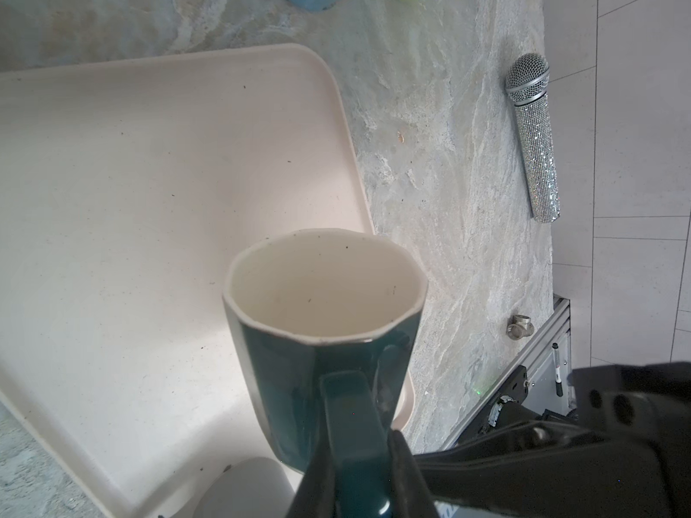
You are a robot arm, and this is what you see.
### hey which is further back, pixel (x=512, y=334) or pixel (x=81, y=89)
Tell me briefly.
It's pixel (x=512, y=334).

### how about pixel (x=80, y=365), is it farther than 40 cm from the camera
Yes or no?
No

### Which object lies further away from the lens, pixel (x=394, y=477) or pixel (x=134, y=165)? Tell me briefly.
The more distant is pixel (x=134, y=165).

